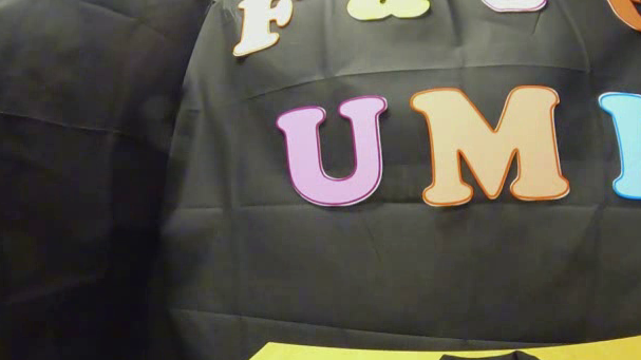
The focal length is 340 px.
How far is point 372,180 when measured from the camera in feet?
2.539

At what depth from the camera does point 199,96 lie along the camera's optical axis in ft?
3.350

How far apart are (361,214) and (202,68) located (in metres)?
0.785

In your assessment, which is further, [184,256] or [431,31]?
[184,256]

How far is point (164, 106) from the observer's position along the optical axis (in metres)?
0.939

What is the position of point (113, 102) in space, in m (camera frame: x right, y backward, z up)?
(-0.521, -0.723, 0.255)

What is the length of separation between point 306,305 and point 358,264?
188mm

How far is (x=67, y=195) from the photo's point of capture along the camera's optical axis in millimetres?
557

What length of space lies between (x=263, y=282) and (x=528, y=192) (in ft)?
2.301

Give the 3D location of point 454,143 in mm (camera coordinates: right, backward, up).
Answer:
(293, -700, 104)

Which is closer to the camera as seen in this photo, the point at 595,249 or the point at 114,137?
the point at 595,249

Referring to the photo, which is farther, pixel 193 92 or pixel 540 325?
pixel 193 92

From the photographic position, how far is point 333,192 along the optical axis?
0.814 meters

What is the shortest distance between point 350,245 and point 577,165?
0.574 m

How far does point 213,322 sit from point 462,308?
2.276 ft

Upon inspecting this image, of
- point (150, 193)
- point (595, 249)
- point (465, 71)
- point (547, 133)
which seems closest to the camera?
point (595, 249)

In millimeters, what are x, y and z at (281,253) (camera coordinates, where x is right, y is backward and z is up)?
(-102, -835, -213)

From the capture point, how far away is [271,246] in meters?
0.849

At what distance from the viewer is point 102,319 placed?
58.6 centimetres

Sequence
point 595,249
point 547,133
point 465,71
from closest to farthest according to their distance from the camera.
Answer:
1. point 595,249
2. point 547,133
3. point 465,71

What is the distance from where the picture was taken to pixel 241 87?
3.203ft

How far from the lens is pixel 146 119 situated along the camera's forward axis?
0.855 m

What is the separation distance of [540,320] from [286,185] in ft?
2.359
